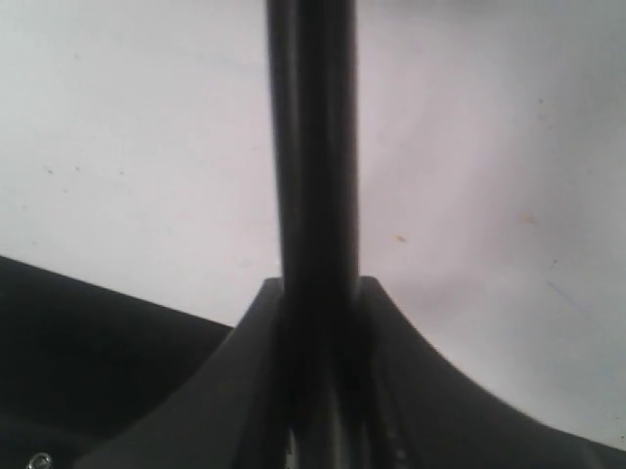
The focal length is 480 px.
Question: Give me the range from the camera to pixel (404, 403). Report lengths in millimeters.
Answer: 68 mm

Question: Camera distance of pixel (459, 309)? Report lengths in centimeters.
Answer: 15.5 cm

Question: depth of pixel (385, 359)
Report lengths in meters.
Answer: 0.080 m

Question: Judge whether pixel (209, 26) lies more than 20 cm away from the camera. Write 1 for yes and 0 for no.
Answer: 0

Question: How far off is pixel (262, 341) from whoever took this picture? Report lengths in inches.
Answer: 3.5 in

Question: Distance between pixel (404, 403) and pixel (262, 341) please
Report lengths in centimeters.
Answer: 3.0 cm

